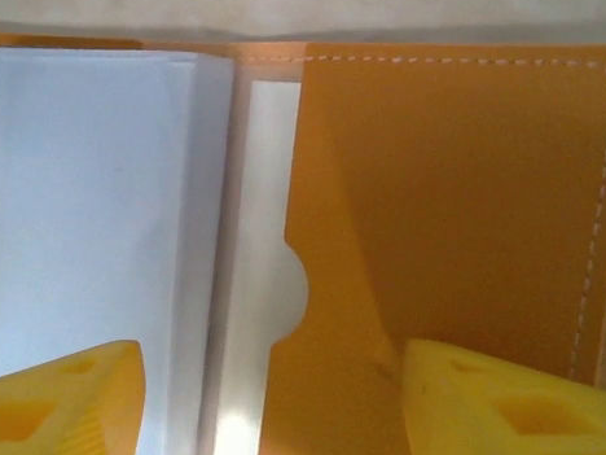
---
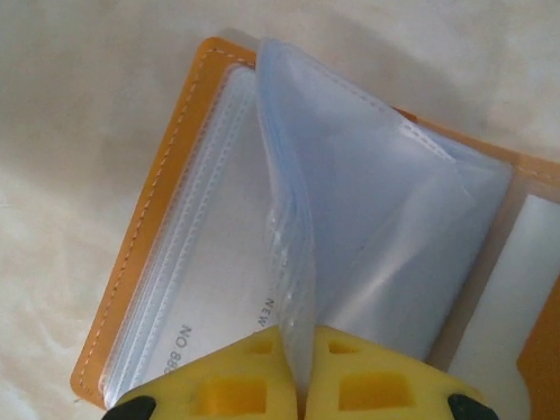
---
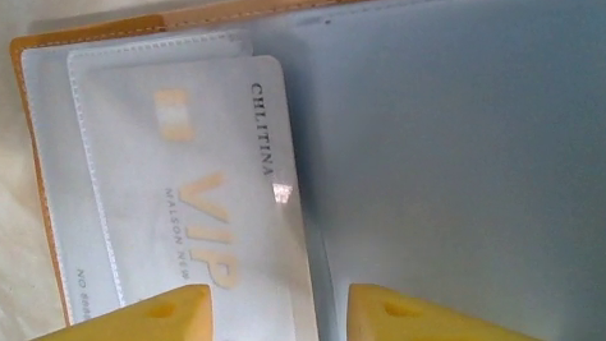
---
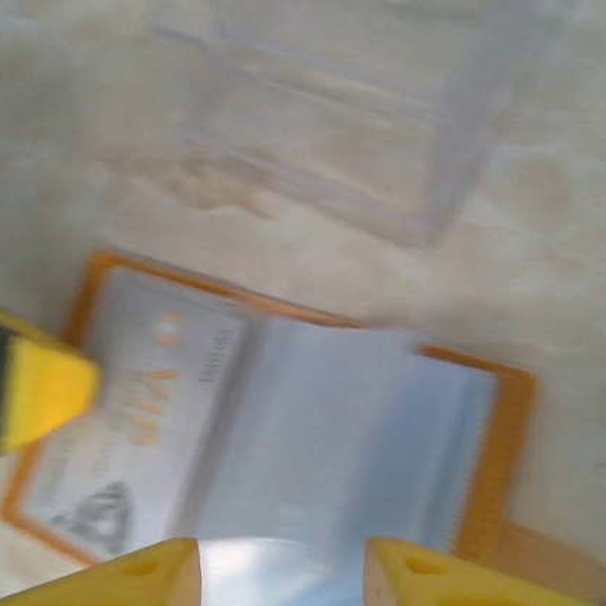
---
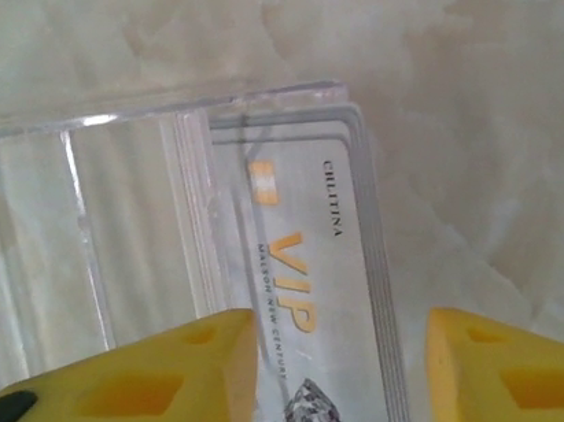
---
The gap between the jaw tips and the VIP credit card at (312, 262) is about 39 mm.
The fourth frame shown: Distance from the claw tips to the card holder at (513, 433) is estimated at 92 mm.
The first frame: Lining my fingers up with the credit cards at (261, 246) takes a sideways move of 3 mm to the left.
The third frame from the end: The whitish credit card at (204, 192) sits 31 mm from the gripper's fingertips.
